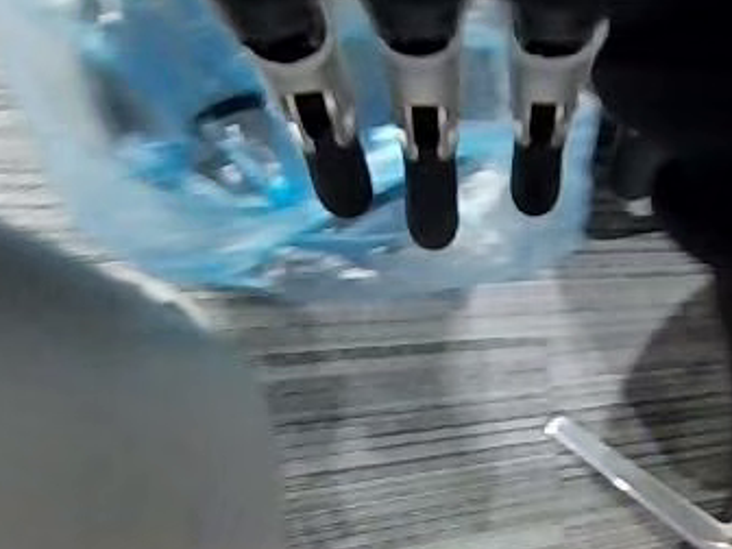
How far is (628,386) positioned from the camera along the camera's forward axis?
655 millimetres

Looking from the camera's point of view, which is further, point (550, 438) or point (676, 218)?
point (550, 438)

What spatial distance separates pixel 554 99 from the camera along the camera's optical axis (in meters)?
0.141

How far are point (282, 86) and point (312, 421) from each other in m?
0.485

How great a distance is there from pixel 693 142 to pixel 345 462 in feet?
1.853

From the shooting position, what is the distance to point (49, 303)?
172 millimetres

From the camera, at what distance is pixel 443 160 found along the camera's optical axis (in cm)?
15.3

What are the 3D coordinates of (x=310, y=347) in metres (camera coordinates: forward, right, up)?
(0.598, -0.046, -0.065)

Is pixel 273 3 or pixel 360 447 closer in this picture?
pixel 273 3

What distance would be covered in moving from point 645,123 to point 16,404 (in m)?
0.137

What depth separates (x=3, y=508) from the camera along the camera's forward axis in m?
0.137

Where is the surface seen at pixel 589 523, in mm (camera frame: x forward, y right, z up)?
(620, 226, -254)

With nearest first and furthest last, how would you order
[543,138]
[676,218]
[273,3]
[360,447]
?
[676,218] < [273,3] < [543,138] < [360,447]

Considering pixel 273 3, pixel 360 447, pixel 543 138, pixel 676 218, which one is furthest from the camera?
pixel 360 447

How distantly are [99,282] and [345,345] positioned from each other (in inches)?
16.10

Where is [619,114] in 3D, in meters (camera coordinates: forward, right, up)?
(0.059, 0.023, 0.015)

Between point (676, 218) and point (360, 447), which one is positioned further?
point (360, 447)

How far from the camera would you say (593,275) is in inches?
26.42

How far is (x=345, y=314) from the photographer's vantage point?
2.006 feet

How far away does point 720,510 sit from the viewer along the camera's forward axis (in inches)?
25.44

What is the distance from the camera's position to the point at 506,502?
0.609 m

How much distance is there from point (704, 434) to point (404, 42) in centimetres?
68.9
